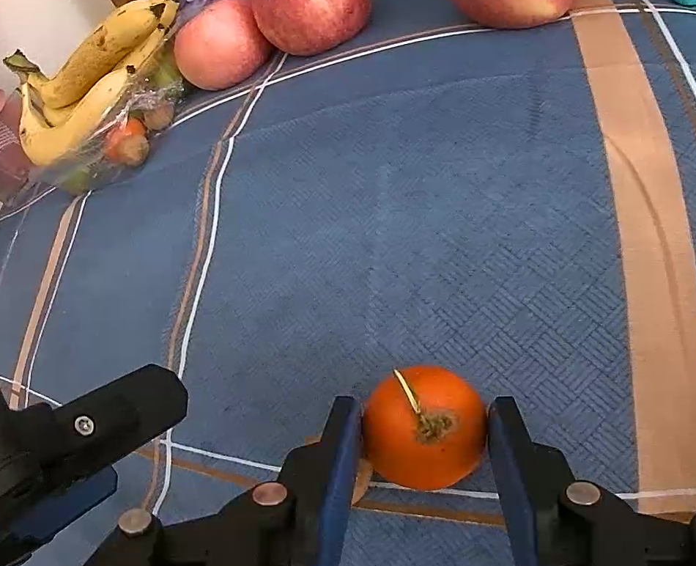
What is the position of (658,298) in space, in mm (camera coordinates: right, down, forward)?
(93, 4, 112)

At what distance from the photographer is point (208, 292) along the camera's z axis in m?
0.210

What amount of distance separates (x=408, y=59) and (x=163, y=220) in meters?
0.168

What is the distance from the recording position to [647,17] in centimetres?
15.4

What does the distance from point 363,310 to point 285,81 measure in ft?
0.551

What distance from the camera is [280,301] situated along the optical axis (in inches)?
7.24

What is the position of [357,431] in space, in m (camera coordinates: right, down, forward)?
(0.002, 0.037, 0.108)

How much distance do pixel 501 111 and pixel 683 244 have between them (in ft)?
0.297

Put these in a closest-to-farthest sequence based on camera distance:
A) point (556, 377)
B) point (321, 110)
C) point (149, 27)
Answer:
point (556, 377)
point (321, 110)
point (149, 27)

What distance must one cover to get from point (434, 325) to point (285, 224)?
88 millimetres

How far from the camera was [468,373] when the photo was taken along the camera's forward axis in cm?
13.5

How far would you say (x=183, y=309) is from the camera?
0.215 meters

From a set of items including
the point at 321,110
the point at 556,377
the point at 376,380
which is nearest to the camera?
the point at 556,377

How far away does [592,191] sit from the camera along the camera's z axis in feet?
0.437

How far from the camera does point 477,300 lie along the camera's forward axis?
143 mm

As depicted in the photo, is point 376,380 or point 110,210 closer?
point 376,380

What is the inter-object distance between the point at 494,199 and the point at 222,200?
0.474 feet

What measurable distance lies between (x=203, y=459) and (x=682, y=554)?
172mm

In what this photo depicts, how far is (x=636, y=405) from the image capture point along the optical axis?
4.17 inches

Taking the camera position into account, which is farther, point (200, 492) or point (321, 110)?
point (321, 110)

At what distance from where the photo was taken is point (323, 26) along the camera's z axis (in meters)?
0.232

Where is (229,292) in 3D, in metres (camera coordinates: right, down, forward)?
(-0.055, 0.004, 0.202)

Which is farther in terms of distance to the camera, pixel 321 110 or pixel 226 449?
pixel 321 110
